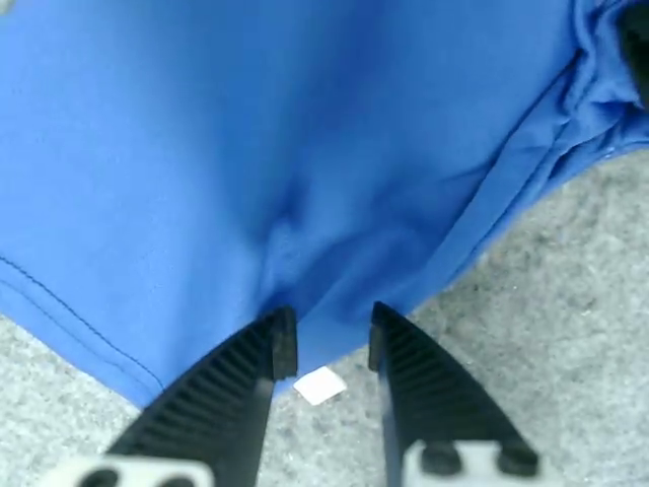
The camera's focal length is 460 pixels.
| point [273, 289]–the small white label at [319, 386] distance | 5.5cm |
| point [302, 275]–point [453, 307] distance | 6.2cm |
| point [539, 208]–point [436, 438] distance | 10.1cm |
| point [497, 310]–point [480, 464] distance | 10.7cm |
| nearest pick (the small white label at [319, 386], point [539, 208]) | point [539, 208] |
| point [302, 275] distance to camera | 14.6cm |
